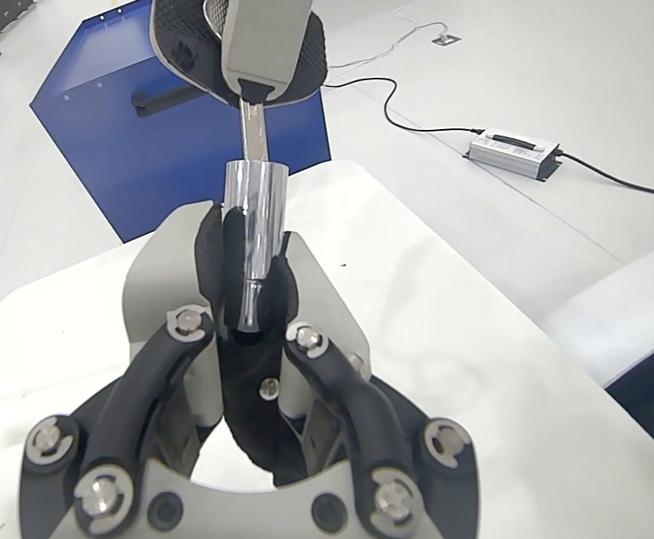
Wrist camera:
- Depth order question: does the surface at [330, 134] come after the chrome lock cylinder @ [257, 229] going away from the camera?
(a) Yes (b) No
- a
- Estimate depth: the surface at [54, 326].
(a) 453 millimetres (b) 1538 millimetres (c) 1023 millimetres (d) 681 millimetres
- a
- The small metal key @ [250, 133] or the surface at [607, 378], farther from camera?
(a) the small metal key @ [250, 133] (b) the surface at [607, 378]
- b
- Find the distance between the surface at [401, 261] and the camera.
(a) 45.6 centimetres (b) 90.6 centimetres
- a
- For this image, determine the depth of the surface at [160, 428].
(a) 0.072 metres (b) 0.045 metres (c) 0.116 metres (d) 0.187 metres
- a
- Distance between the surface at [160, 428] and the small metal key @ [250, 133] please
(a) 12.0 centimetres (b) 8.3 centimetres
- b
